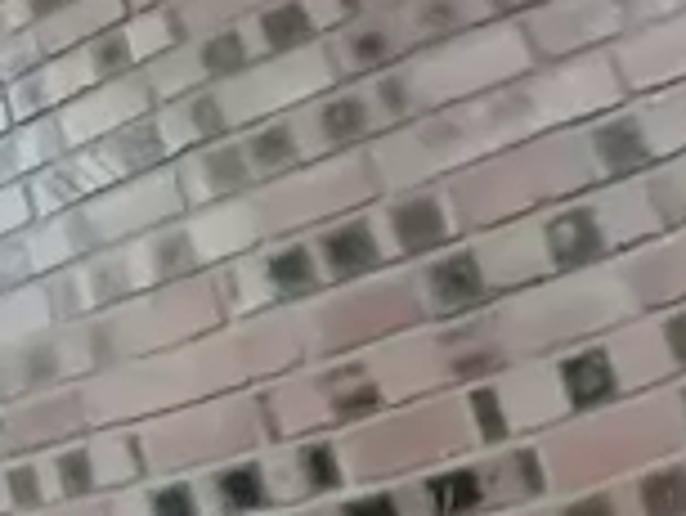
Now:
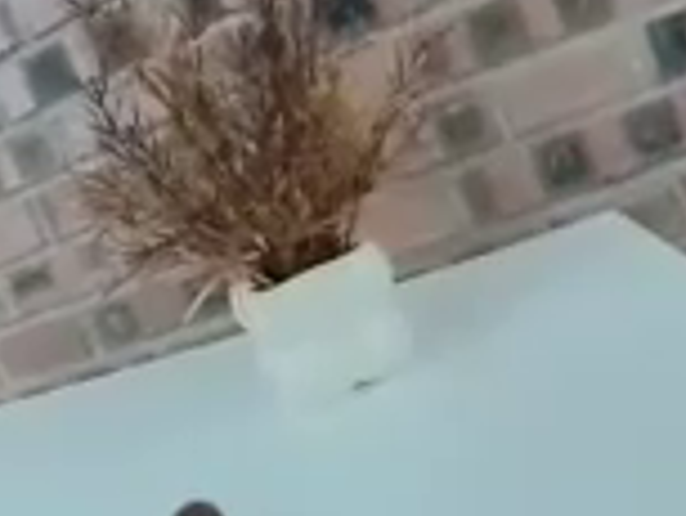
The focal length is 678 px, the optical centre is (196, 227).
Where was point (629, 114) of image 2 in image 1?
out of view
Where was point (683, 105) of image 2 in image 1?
out of view
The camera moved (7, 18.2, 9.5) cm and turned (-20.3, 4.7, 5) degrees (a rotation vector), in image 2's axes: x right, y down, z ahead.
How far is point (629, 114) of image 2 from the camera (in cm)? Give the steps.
Match in image 1: out of view, so can't triangulate
Depth by eye ≈ 47.8 cm
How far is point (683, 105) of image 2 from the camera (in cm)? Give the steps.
Match in image 1: out of view, so can't triangulate
Depth by eye ≈ 46.4 cm
